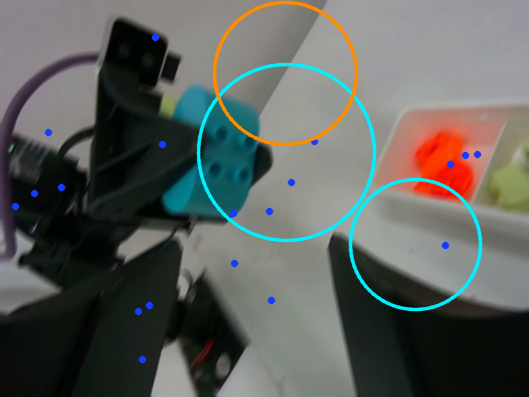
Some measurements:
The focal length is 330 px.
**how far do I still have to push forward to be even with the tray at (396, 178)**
14.9cm

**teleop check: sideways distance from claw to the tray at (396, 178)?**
13.9cm to the right

